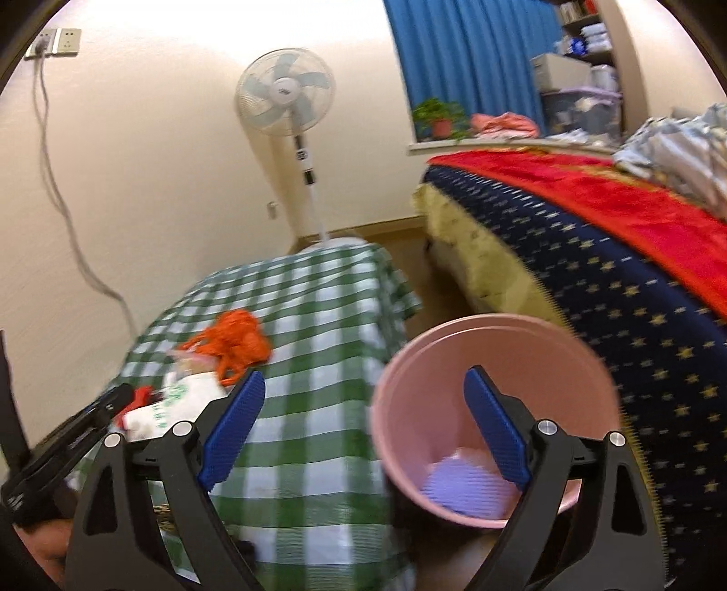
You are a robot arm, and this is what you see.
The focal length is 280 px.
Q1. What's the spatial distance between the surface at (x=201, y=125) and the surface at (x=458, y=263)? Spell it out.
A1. ninety-four centimetres

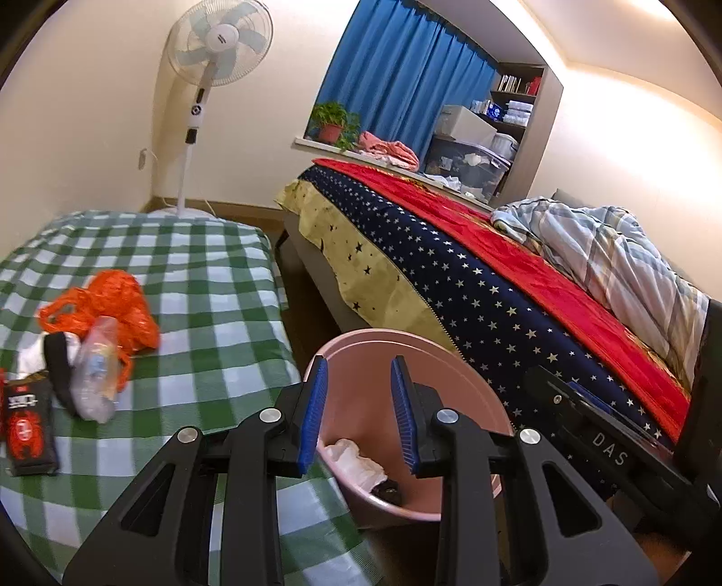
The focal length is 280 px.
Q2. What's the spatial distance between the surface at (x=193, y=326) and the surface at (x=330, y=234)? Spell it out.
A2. fifty-four centimetres

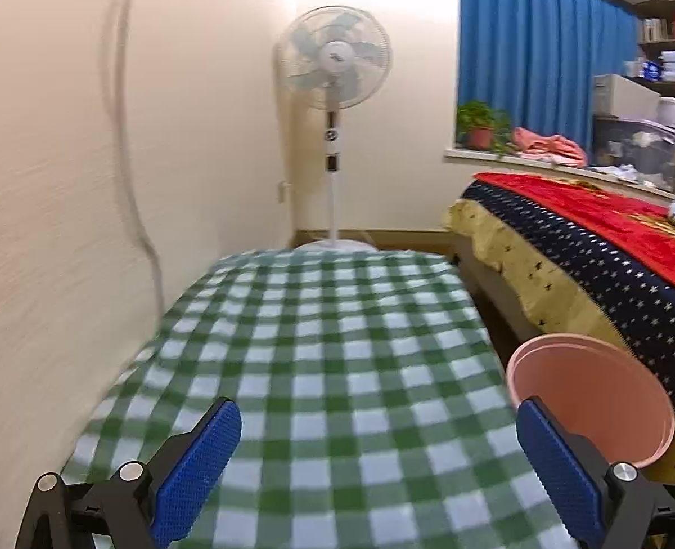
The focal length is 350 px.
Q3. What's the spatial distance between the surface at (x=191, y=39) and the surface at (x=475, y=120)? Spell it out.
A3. one hundred sixty centimetres

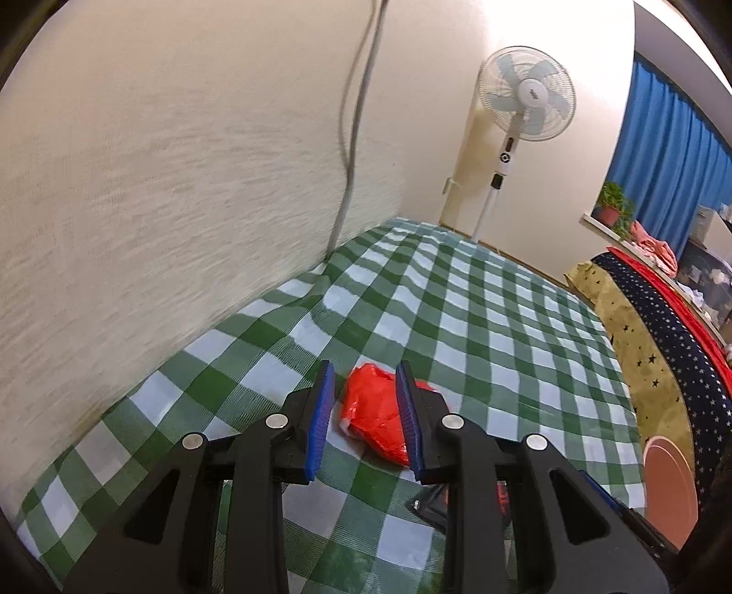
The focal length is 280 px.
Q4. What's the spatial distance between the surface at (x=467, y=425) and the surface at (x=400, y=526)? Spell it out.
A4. eleven centimetres

